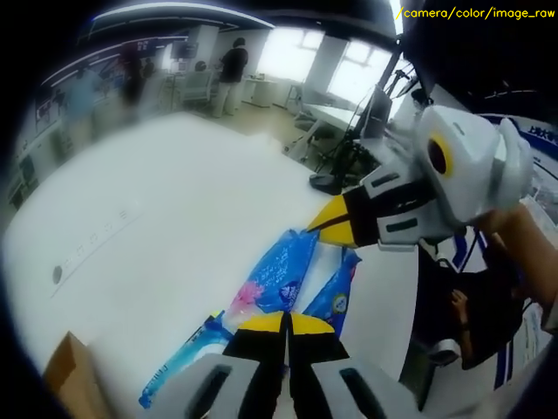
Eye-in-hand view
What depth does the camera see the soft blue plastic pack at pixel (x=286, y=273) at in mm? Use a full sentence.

In this image, the depth of the soft blue plastic pack at pixel (x=286, y=273) is roughly 142 mm.

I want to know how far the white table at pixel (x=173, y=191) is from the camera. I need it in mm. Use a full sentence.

The range from the camera to the white table at pixel (x=173, y=191) is 334 mm.

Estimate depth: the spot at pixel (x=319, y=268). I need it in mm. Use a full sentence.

The depth of the spot at pixel (x=319, y=268) is 157 mm.

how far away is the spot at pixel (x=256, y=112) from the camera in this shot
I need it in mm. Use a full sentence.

The depth of the spot at pixel (x=256, y=112) is 3182 mm.

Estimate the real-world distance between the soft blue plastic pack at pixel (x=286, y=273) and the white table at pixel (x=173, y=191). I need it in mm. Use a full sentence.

The 3D distance between the soft blue plastic pack at pixel (x=286, y=273) and the white table at pixel (x=173, y=191) comes to 330 mm.

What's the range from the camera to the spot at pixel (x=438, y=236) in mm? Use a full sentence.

The depth of the spot at pixel (x=438, y=236) is 106 mm.

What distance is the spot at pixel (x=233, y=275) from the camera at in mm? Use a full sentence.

The depth of the spot at pixel (x=233, y=275) is 263 mm.

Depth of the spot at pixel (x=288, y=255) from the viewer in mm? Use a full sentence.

The distance from the camera to the spot at pixel (x=288, y=255) is 155 mm.

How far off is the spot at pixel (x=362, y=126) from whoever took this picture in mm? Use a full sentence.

The spot at pixel (x=362, y=126) appears at a camera distance of 612 mm.

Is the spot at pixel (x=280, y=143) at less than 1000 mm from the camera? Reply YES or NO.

NO

